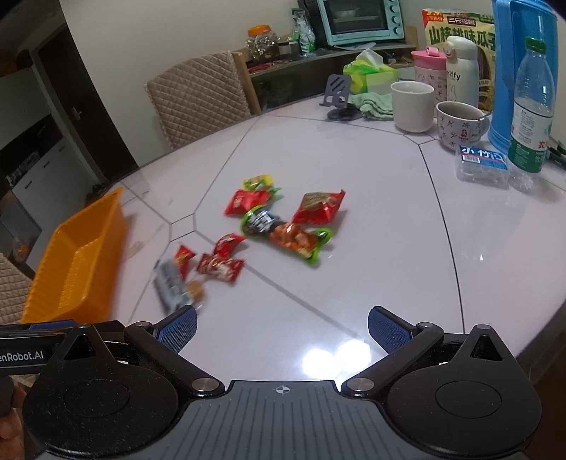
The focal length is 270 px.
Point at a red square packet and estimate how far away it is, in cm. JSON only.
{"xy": [244, 203], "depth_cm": 35.7}
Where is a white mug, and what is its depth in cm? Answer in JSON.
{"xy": [412, 105], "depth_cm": 37.9}
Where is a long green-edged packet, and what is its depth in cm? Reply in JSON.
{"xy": [286, 235], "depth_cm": 29.4}
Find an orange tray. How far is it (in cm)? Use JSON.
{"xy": [76, 268], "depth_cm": 41.7}
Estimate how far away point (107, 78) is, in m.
0.986
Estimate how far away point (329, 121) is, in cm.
53.0
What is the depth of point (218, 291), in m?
0.300
